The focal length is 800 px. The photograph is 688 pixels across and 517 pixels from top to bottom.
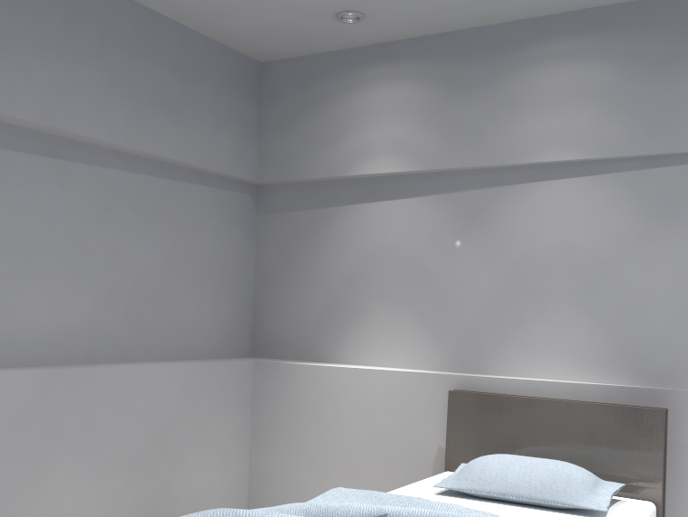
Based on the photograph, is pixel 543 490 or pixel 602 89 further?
pixel 602 89

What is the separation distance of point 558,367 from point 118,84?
261cm

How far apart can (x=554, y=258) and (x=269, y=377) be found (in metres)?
1.74

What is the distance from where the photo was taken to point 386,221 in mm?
4630

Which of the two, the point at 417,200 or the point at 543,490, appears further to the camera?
the point at 417,200

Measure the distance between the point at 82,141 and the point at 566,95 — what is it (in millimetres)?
2416

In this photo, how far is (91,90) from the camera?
12.5 ft

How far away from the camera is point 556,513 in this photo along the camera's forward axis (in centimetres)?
322

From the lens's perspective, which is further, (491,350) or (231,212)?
(231,212)

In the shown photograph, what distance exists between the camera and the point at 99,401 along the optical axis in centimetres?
377

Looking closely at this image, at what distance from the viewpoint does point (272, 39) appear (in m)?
4.62

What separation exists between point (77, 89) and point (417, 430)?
7.96 feet

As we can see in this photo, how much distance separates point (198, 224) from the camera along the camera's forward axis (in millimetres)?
4642

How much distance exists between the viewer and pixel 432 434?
4223mm

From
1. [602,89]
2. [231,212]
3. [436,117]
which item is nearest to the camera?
[602,89]

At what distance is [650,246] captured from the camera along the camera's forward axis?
12.7 ft

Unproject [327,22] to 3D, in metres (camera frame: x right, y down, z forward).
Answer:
(-0.09, -1.26, 4.33)

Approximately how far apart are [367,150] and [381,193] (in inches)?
10.3

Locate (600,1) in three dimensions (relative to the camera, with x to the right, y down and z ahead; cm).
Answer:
(124, -124, 399)

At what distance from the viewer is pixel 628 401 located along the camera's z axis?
3835mm

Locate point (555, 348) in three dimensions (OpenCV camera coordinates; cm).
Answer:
(106, 45, 407)

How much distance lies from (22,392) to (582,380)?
265 cm

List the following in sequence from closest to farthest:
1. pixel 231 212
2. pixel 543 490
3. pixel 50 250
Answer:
pixel 543 490
pixel 50 250
pixel 231 212
